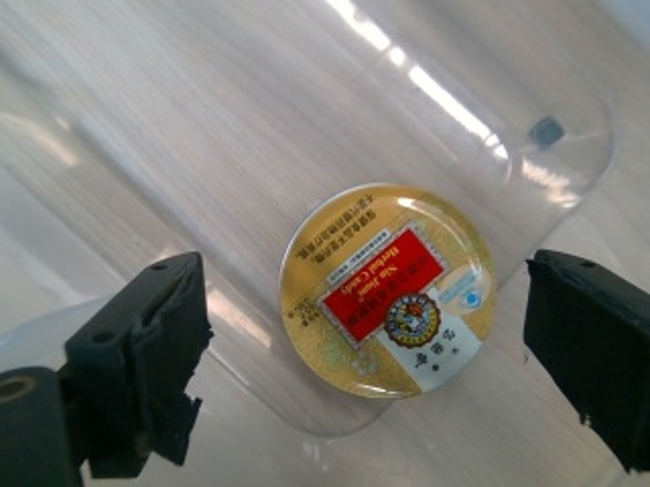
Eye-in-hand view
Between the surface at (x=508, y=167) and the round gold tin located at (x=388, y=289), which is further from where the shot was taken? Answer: Out of the round gold tin located at (x=388, y=289) and the surface at (x=508, y=167), the one further from the camera is the surface at (x=508, y=167).
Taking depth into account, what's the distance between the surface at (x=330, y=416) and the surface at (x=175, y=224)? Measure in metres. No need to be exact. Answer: The surface at (x=175, y=224) lies at a distance from the surface at (x=330, y=416) of about 0.09 metres.
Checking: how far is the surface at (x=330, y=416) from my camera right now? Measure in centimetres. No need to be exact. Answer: From the lens, the surface at (x=330, y=416) is about 17 centimetres away.
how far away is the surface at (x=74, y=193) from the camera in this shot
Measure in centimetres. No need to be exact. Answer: The estimated depth of the surface at (x=74, y=193) from the camera is 17 centimetres.
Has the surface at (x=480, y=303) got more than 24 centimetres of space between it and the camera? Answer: no
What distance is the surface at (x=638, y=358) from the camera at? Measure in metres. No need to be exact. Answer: Looking through the camera, the surface at (x=638, y=358) is about 0.06 metres away.
